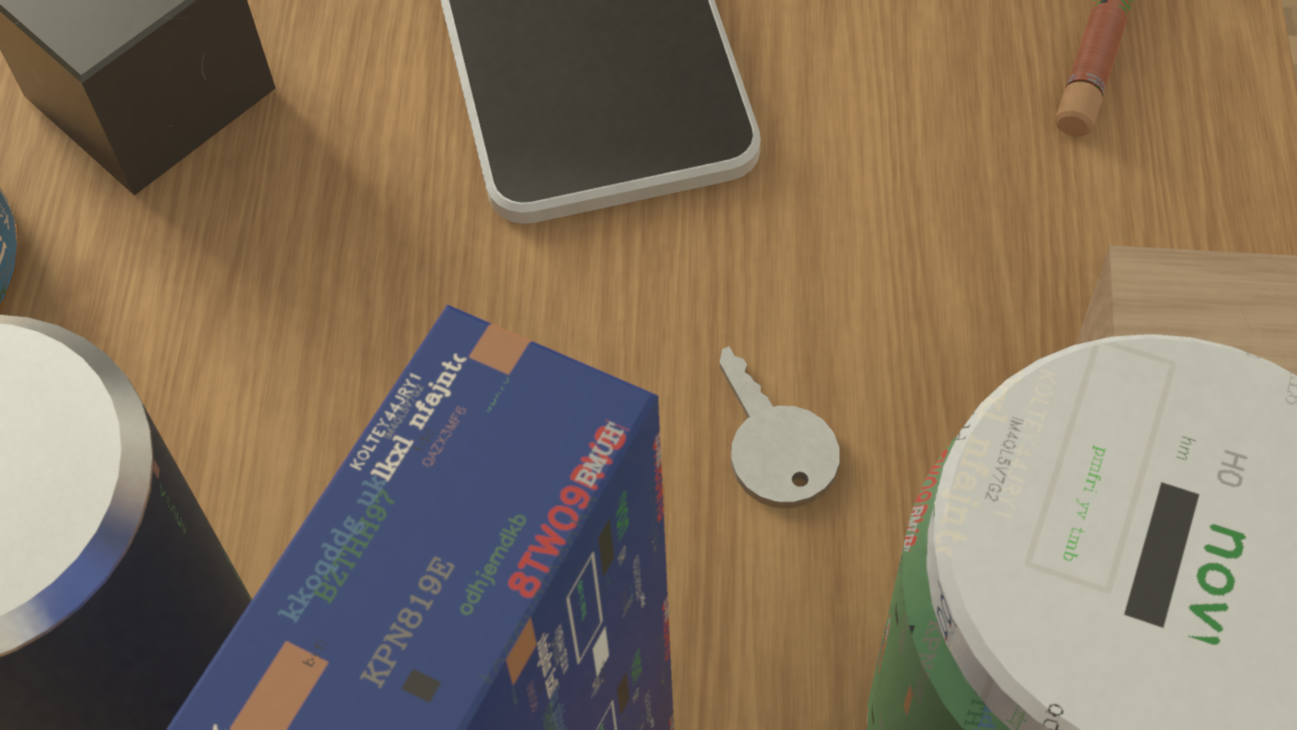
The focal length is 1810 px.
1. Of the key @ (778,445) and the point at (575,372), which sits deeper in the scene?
key @ (778,445)
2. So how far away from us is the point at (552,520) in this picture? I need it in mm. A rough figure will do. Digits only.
237
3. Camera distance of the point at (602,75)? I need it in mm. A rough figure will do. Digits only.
480
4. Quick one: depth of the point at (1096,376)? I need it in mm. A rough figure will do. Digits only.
313
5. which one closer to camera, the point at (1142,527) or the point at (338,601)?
point at (338,601)
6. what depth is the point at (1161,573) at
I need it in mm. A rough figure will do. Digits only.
294
